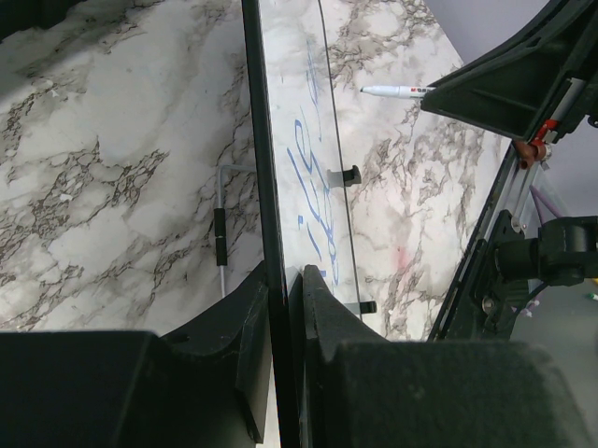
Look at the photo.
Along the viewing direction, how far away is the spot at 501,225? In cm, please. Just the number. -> 61.3
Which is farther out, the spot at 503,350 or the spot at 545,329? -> spot at 545,329
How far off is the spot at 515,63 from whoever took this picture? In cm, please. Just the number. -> 25.2
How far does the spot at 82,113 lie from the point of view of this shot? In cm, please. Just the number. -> 29.8
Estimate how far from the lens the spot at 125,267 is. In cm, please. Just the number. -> 29.5
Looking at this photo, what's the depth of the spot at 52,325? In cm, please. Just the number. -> 26.1
